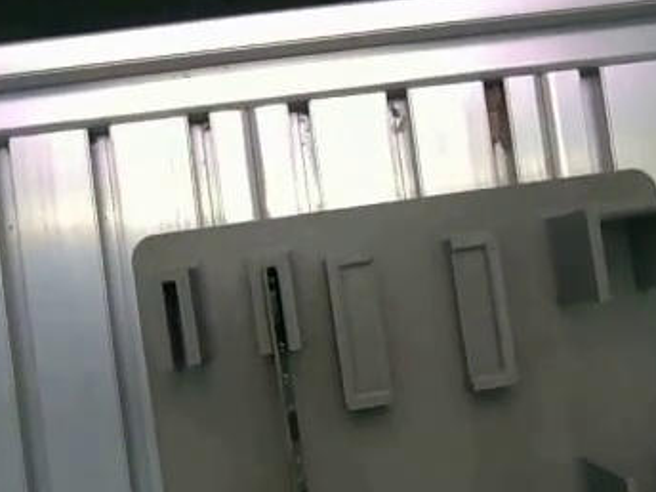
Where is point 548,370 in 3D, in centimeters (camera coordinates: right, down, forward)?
(8.5, 4.9, 29.4)

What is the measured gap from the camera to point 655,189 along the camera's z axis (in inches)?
11.89

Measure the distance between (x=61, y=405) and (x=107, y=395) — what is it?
0.018 metres

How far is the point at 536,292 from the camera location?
29.6 centimetres

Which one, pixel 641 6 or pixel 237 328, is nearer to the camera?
pixel 237 328

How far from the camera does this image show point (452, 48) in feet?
1.011

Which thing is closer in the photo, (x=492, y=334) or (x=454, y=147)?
(x=492, y=334)

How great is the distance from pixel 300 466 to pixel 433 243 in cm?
10.0

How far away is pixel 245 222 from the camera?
11.47 inches

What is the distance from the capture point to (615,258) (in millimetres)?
299

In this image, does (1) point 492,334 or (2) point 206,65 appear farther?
(2) point 206,65

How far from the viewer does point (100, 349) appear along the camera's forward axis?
0.292 meters

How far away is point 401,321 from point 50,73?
169 mm

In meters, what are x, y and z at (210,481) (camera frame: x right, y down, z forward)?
(-0.045, 0.090, 0.285)

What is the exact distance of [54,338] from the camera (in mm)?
292

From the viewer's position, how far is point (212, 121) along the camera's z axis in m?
0.301

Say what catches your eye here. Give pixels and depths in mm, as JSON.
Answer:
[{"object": "grey fixture plate", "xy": [466, 458], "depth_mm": 290}]

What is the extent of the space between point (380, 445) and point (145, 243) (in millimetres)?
119
